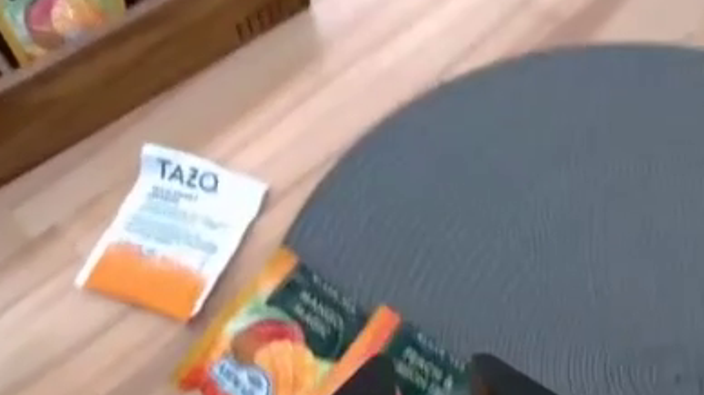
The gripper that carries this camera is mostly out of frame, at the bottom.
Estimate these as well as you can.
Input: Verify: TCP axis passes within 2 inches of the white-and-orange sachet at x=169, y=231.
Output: no
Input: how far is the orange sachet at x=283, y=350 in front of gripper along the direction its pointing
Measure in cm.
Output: 13.0 centimetres forward.
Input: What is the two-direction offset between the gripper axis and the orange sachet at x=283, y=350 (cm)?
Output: It's 5.2 centimetres left and 5.8 centimetres down in the gripper's frame.
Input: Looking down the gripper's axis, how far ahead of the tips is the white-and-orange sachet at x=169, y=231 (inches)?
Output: The white-and-orange sachet at x=169, y=231: 6.9 inches.
